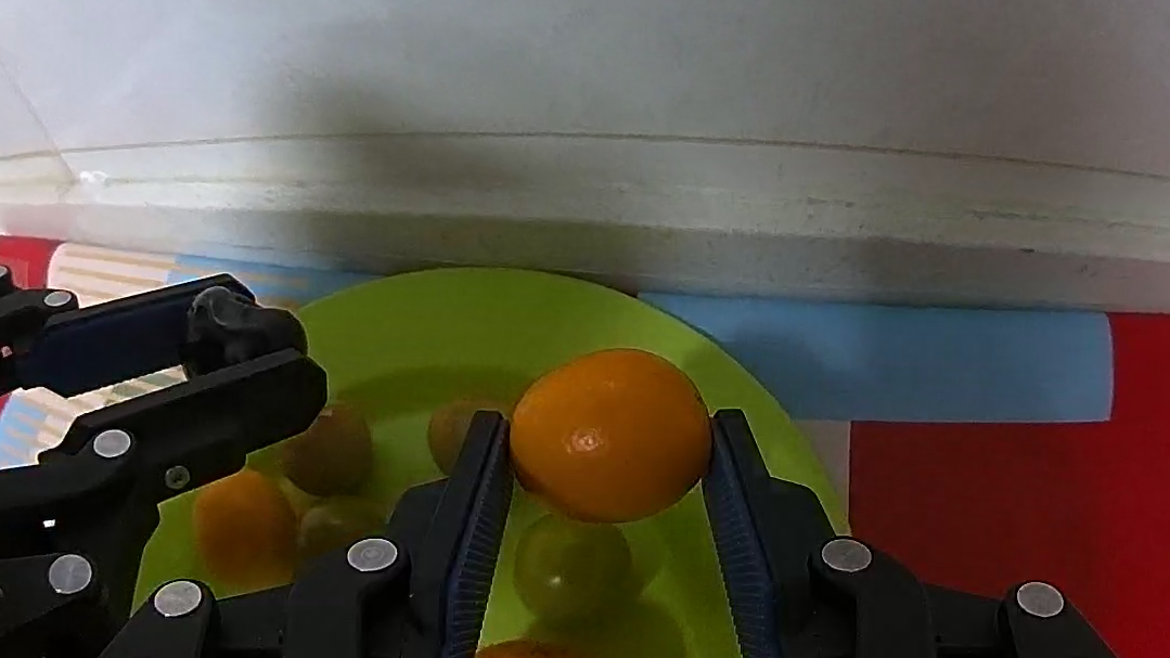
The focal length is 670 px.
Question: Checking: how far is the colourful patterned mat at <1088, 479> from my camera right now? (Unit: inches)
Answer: 5.9 in

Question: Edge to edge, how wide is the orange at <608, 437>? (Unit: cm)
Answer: 3.3 cm

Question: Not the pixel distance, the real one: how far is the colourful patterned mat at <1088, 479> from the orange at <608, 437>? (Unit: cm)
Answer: 15.5 cm

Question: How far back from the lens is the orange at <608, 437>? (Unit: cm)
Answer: 10.0 cm

